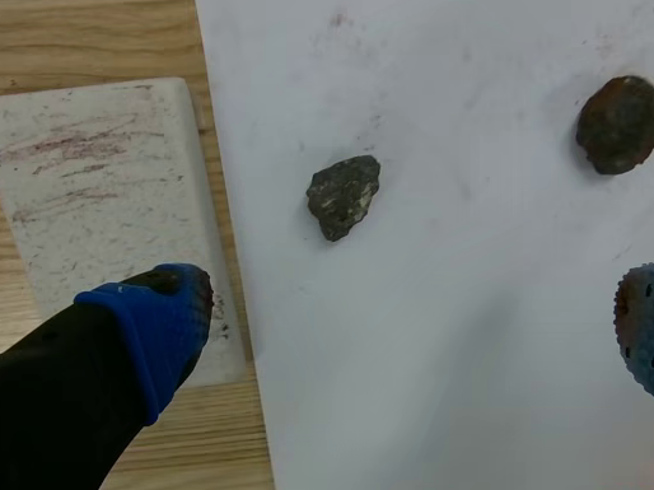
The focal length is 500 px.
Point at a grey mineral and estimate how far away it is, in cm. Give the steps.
Location: (340, 192)
Opposite edges: (314, 213), (378, 180)
Size in the image = √((378 − 314)² + (213 − 180)²) = 72 px
Physical size ≈ 2.2 cm
Distance = focal length × physical size ÷ size in the image = 500 × 2.2 ÷ 72 = 15.3 cm
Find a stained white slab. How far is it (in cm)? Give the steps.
Location: (97, 169)
Opposite edges: (22, 257), (214, 217)
Size in the image = √((214 − 22)² + (257 − 217)²) = 196 px
Physical size ≈ 6.1 cm
Distance = focal length × physical size ÷ size in the image = 500 × 6.1 ÷ 196 = 15.6 cm
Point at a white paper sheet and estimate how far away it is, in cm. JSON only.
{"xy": [439, 364], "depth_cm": 18.7}
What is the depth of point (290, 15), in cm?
14.7
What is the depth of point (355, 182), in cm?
14.8
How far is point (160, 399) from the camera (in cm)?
9.3
